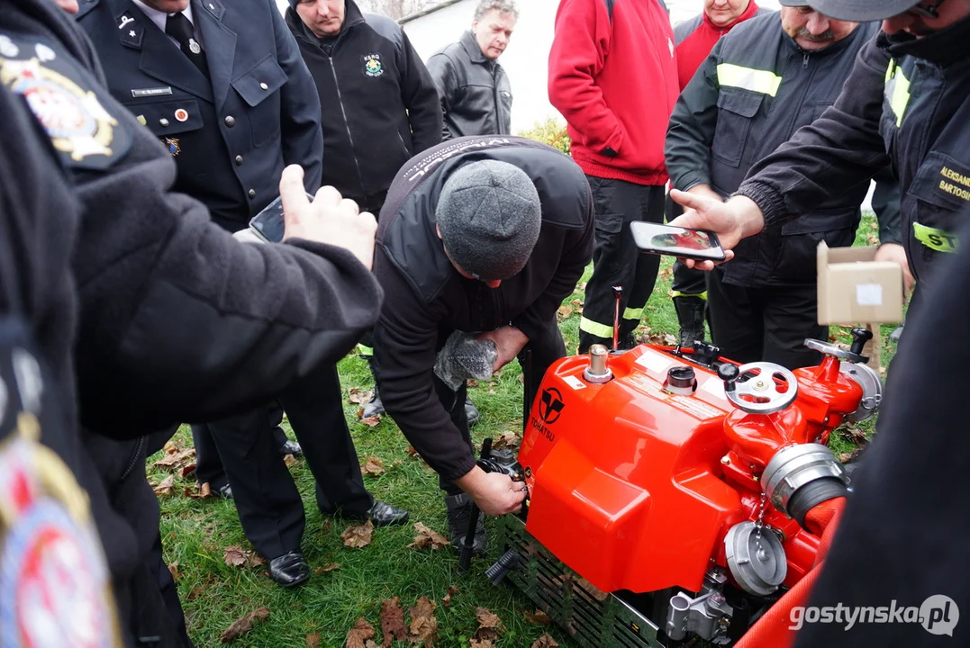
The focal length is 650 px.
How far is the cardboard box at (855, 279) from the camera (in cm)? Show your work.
Edge pixels: (817, 284), (903, 284)
True size ≈ 21.9 cm
Apparent size = 903 - 817 = 86 px
Depth = focal length · true size / apparent size = 650 · 21.9 / 86 = 165.5 cm
